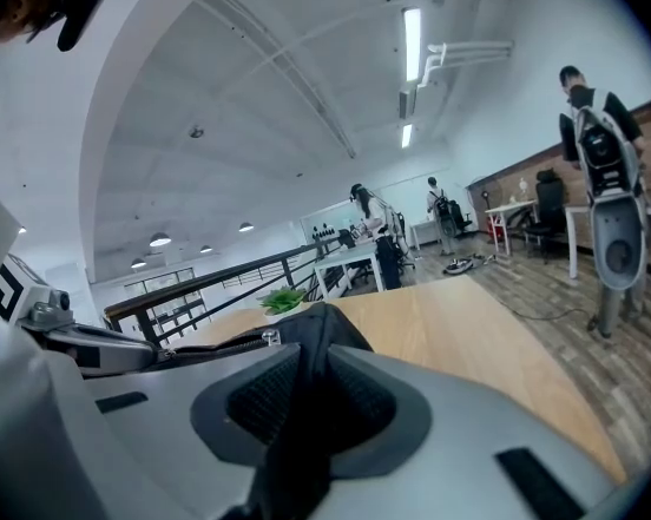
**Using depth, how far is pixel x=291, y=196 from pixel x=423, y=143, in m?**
4.585 m

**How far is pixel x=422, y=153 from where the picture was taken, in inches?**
178.9 in

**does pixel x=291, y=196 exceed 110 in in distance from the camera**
Yes

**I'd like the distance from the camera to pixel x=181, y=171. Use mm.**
3107 mm

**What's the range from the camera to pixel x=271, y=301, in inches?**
18.5 in

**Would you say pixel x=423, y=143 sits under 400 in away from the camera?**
Yes

